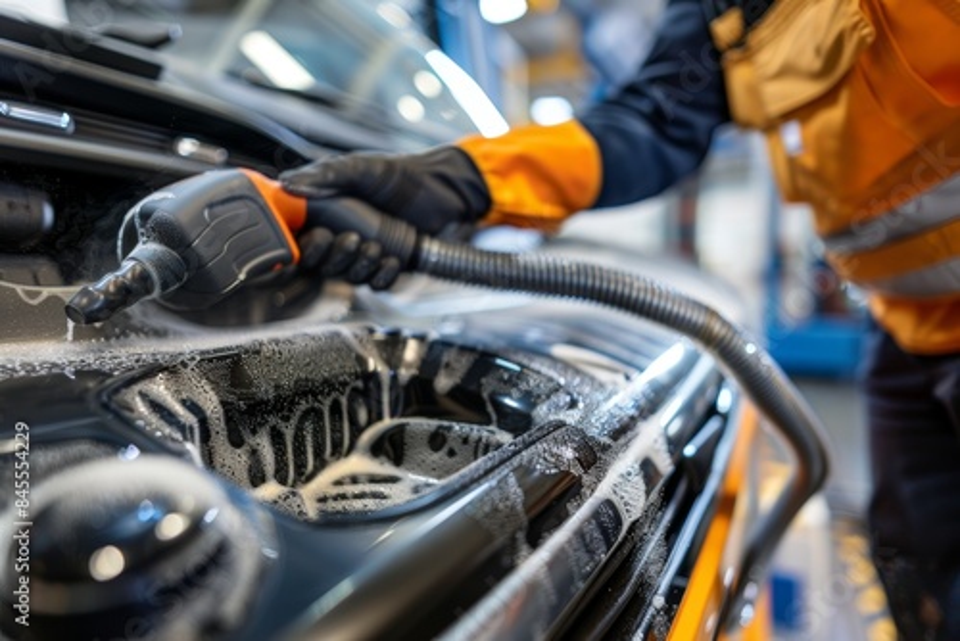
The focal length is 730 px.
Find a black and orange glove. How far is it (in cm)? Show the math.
Position in the image: (461, 183)
Opposite edges: (288, 190), (600, 164)
Span in pixels = √((600 − 288)² + (190 − 164)²) = 313 px
Physical span ≈ 29.4 cm
Depth = focal length × physical span / span in pixels = 730 × 29.4 / 313 = 68.6 cm
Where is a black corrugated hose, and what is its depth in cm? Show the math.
Position in the image: (688, 325)
Opposite edges: (419, 237), (818, 486)
Span in pixels = √((818 − 419)² + (486 − 237)²) = 470 px
Physical span ≈ 41.1 cm
Depth = focal length × physical span / span in pixels = 730 × 41.1 / 470 = 63.8 cm
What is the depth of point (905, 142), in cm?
63.4
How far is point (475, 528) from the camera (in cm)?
35.6
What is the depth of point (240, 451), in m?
0.479
